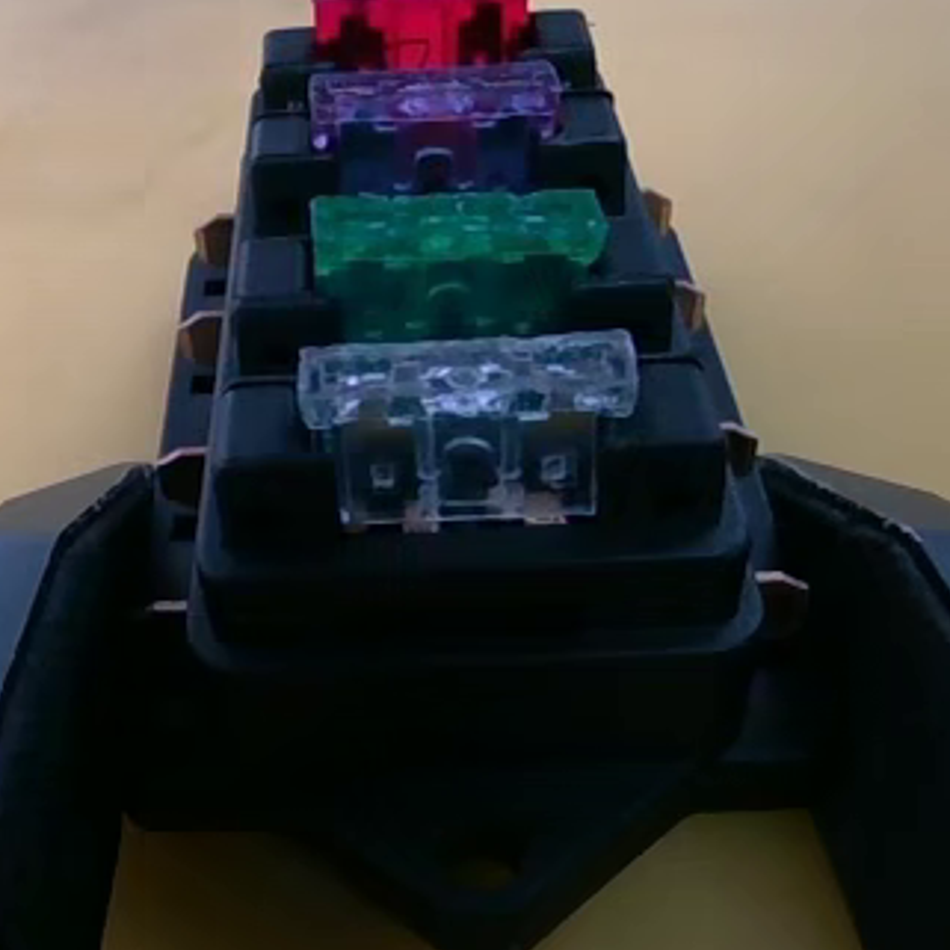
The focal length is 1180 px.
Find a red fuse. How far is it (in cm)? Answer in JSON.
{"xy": [421, 7], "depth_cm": 12.4}
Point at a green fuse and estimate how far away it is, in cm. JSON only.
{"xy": [454, 261], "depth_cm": 9.3}
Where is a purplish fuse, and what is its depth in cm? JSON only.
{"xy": [439, 99], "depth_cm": 11.1}
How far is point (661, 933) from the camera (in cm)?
8.7
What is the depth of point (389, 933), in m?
0.087
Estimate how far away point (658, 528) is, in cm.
7.8
